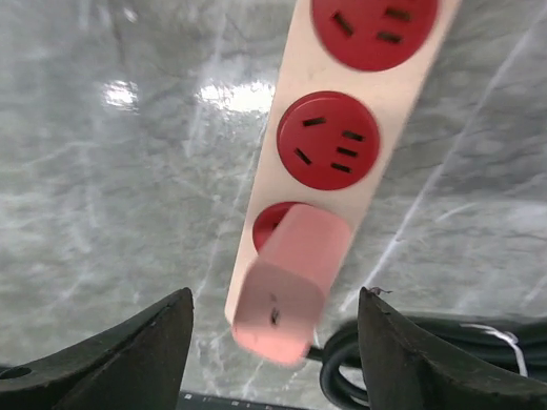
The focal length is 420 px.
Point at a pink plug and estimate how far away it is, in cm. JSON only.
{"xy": [287, 283], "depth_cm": 13.0}
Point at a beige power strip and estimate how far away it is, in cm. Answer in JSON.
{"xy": [308, 70], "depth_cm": 13.5}
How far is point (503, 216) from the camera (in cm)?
18.4
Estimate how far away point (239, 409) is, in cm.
31.7
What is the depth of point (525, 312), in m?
0.215
